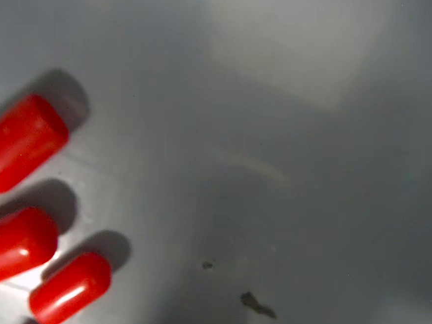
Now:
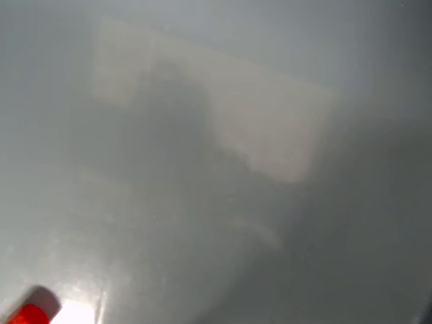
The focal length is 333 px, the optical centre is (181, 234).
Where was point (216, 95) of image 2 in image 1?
out of view
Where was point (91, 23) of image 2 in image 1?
out of view
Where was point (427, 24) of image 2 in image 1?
out of view
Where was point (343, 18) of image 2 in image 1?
out of view
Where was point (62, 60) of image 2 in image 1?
out of view
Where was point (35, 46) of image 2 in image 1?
out of view
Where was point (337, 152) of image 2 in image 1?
out of view
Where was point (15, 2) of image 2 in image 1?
out of view
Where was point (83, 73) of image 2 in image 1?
out of view
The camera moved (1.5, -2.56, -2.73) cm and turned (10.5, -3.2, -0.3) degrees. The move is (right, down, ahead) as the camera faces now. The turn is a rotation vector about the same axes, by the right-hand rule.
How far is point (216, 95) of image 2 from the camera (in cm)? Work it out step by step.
Same point in image 1: out of view, so can't triangulate
Depth by eye ≈ 7.8 cm
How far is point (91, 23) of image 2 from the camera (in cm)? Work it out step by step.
Same point in image 1: out of view, so can't triangulate
Depth by eye ≈ 7.4 cm
